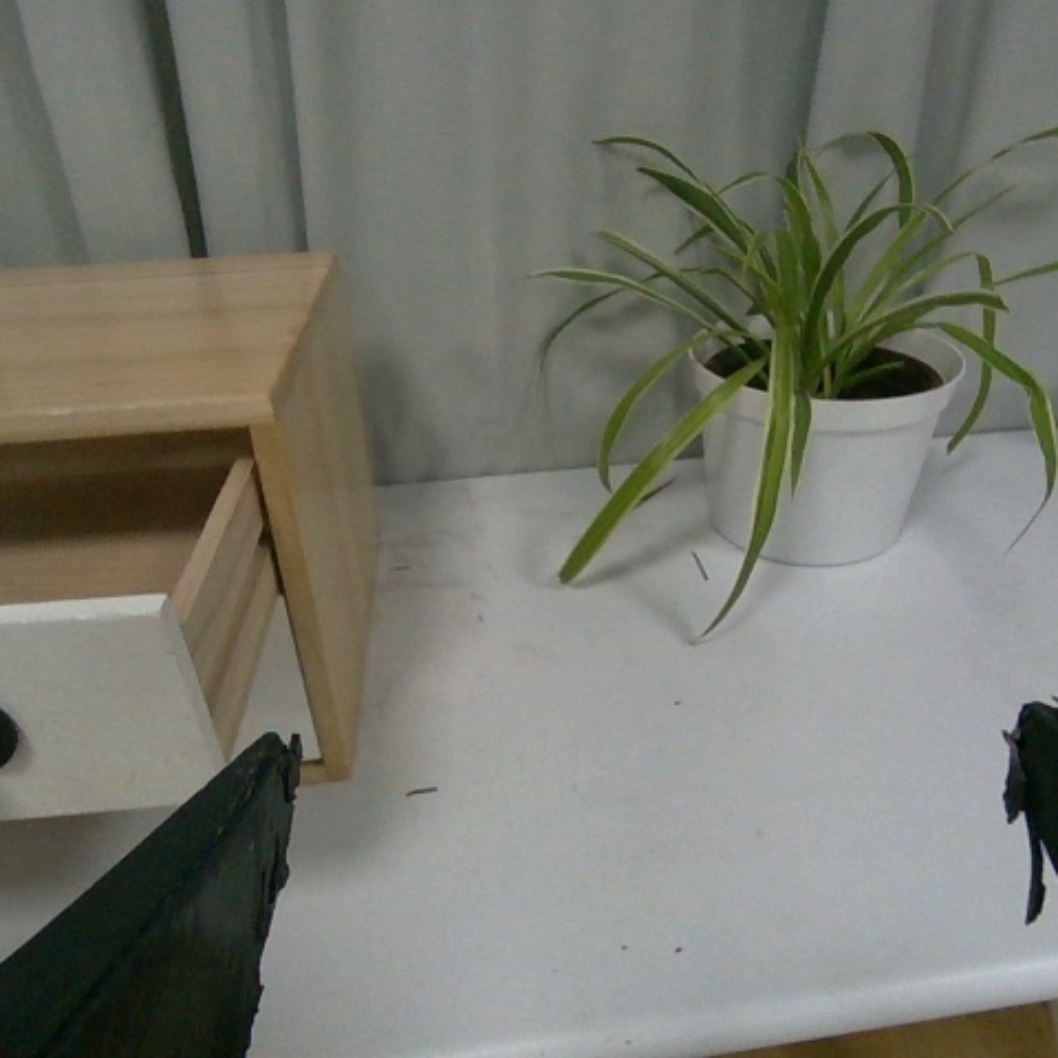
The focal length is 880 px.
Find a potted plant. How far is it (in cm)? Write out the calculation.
Pixel: (799, 307)
Opposite edges: (841, 138), (852, 561)
Size in pixels = √((852 − 841)² + (561 − 138)²) = 423 px
Real size ≈ 29.3 cm
Depth = focal length × real size / size in pixels = 880 × 29.3 / 423 = 61.0 cm
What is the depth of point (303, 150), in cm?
57.4
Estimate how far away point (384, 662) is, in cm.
54.0
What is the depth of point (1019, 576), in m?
0.597
